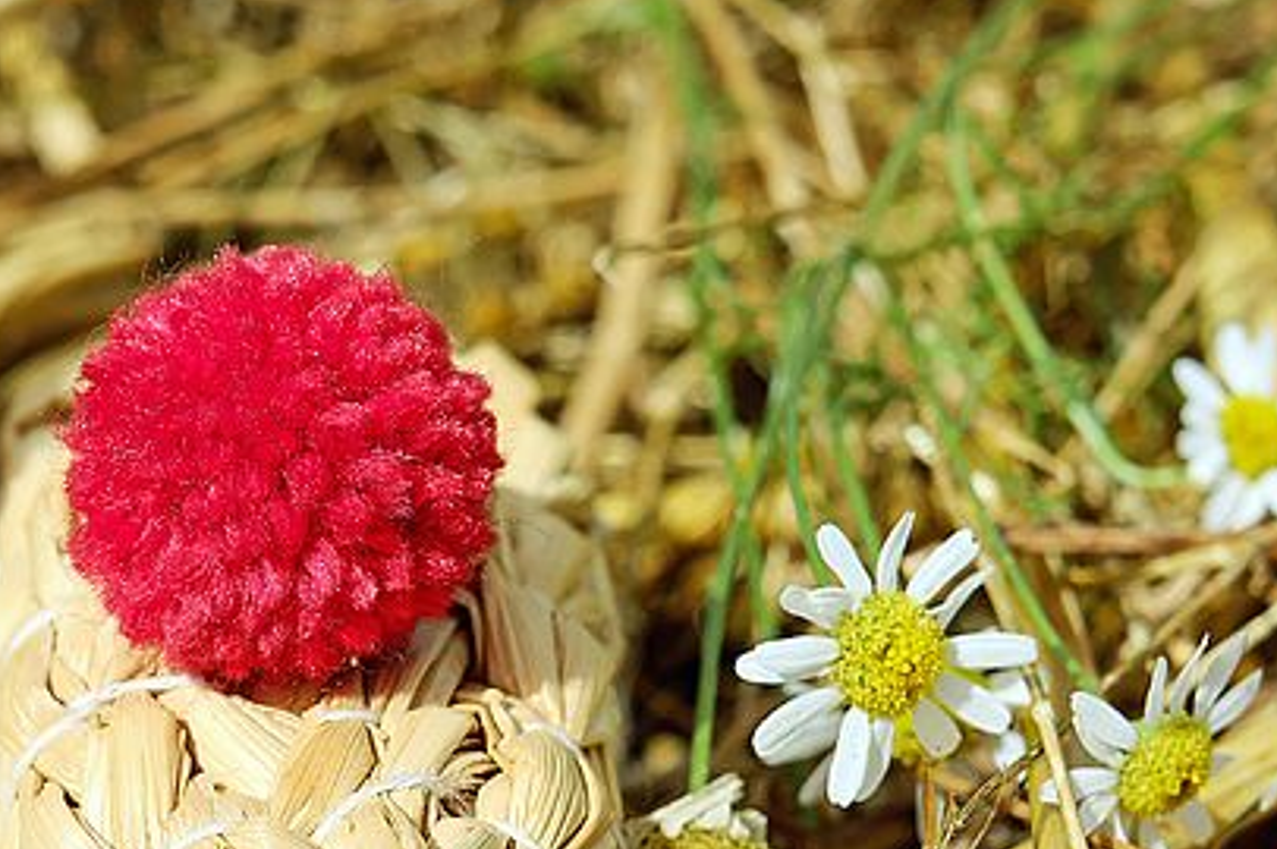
**does the camera sit more than 40 cm from the small red pompom at (x=278, y=466)**
No.

**Looking at this photo, what's the depth of the white daisy flower at (x=882, y=661) (cm)? No need to be exact.**
23

**What's the depth to the straw ornament at (x=287, y=819) (cm)? No need to be exact.**
22

**What's the z-distance of the point at (x=476, y=803) from the camera (cm)? No need to be exact.**
22

**What's the range from the camera to the point at (x=168, y=580) (cm)? No need to be exact.**
22

**Compute the depth of the point at (x=161, y=724) in camera coordinates. Give it in cm. No need to be exact.**
22

